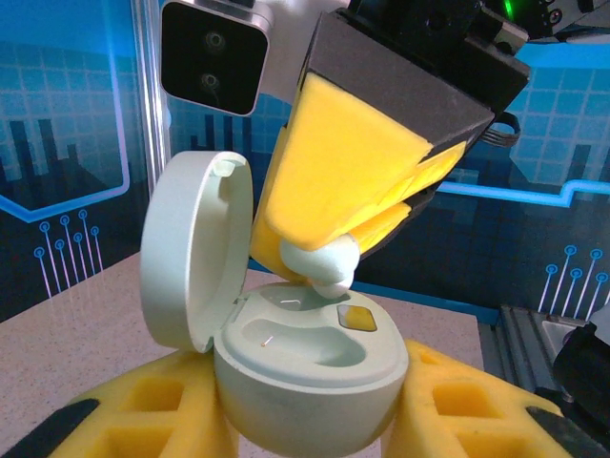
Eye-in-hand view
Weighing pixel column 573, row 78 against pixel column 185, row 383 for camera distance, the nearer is pixel column 185, row 383.
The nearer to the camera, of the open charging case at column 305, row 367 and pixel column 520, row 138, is the open charging case at column 305, row 367.
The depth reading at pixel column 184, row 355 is 3.2 inches.
